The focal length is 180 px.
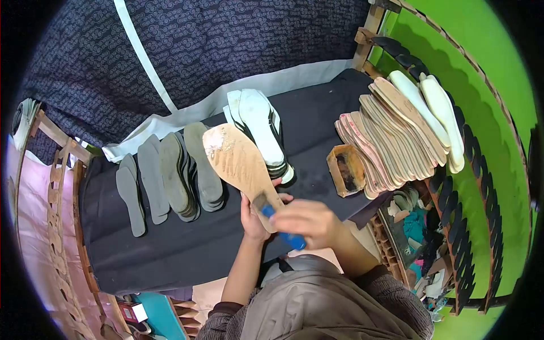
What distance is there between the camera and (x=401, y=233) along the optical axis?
2.094 feet

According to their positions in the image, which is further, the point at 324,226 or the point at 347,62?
the point at 347,62

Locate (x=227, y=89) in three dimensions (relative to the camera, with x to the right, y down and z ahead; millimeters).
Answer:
(-204, -329, 656)

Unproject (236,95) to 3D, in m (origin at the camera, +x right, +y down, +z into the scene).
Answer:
(-0.116, -0.214, 0.475)

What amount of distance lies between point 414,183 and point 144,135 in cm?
135.9

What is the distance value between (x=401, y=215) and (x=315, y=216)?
727 millimetres

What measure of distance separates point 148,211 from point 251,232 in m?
0.35

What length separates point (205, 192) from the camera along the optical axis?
15.34 inches

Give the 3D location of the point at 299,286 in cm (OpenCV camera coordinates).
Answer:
(4.0, 20.3, 24.9)

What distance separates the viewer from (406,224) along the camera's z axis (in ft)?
2.12

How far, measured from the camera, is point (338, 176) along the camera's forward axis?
412 mm

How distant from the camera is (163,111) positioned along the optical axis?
0.54 m

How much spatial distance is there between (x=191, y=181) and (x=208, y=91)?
377 mm

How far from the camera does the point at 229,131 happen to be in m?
0.32

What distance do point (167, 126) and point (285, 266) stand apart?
2.312 feet

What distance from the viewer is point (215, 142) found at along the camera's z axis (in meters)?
0.31

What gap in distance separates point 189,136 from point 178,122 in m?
0.27

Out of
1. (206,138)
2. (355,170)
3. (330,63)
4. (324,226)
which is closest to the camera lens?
(324,226)

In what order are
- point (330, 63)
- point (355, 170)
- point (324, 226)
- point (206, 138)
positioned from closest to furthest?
point (324, 226)
point (206, 138)
point (355, 170)
point (330, 63)

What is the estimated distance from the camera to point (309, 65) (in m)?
0.75

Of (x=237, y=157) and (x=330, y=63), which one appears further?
(x=330, y=63)

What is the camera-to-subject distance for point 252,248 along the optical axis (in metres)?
0.33
